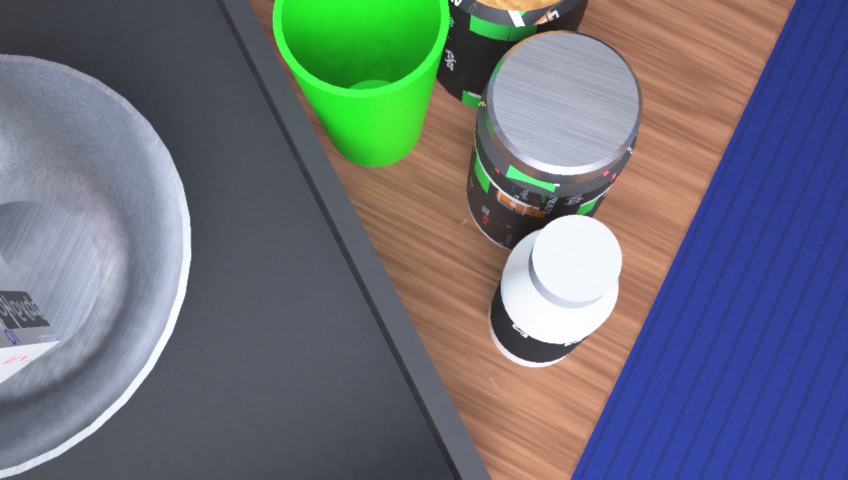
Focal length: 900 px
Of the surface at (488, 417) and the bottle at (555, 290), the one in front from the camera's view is the bottle at (555, 290).
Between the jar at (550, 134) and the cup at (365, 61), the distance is 5.5 in.
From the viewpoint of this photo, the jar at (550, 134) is 12.7 in away.
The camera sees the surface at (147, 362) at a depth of 14.2 in.
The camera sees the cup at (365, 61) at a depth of 16.9 in.
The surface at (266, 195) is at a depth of 17.0 in.
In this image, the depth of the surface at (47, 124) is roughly 16.4 in.
